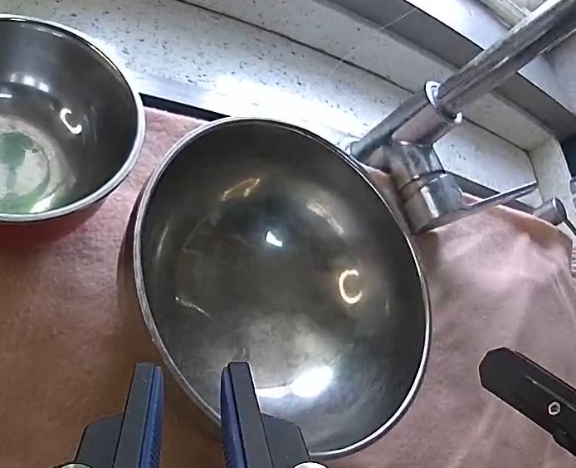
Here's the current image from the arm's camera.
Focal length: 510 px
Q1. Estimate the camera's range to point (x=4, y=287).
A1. About 0.196 meters.

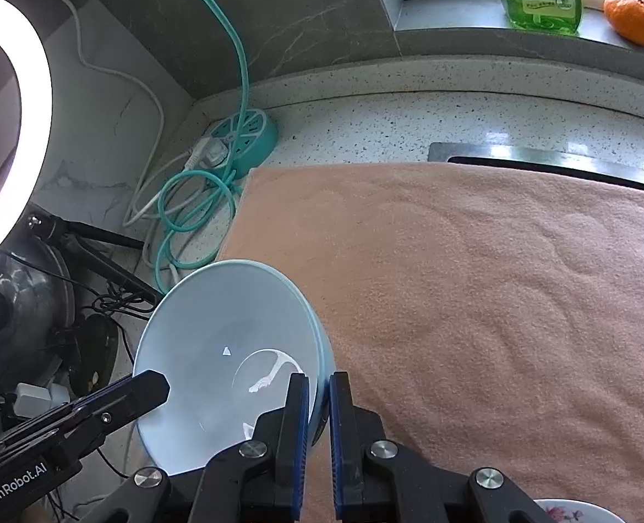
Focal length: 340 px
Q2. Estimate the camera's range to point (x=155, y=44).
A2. About 0.401 meters.

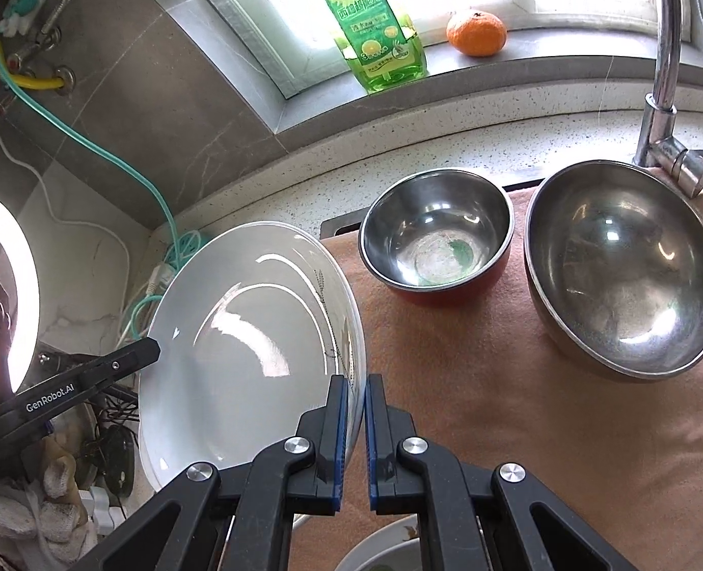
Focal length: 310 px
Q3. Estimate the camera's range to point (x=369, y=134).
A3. About 0.376 meters.

